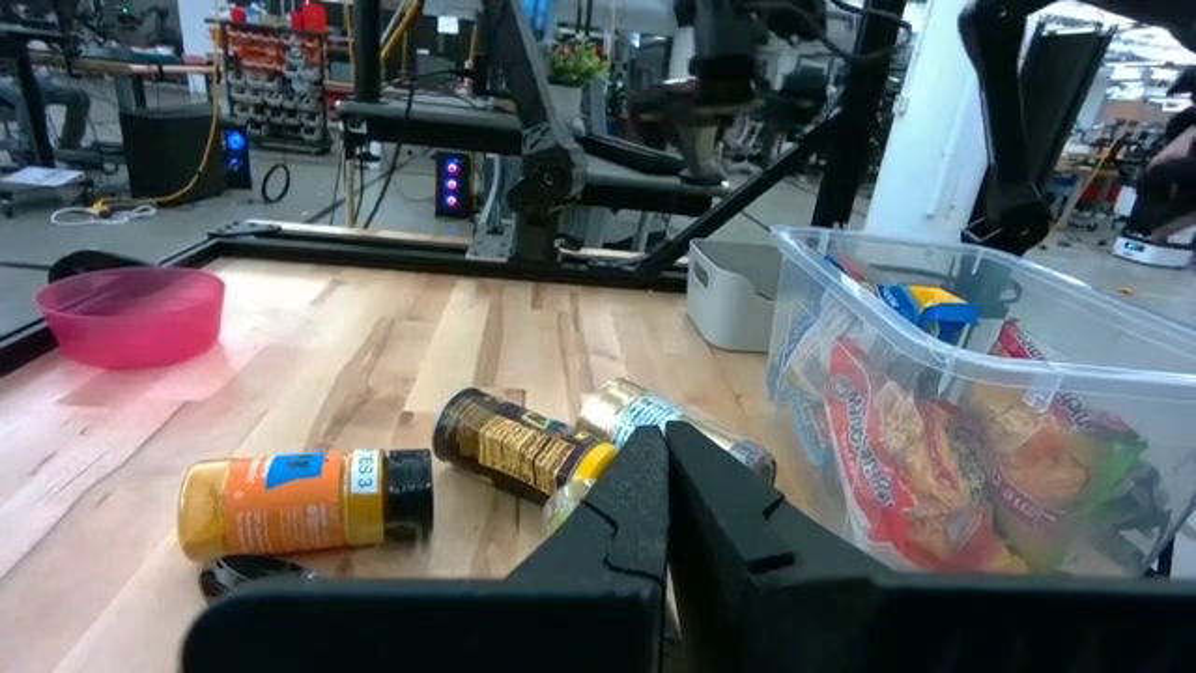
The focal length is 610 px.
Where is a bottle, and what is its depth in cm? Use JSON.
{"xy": [288, 503], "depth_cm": 27.8}
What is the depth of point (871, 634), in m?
0.037
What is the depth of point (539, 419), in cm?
35.1
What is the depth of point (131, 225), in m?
3.091
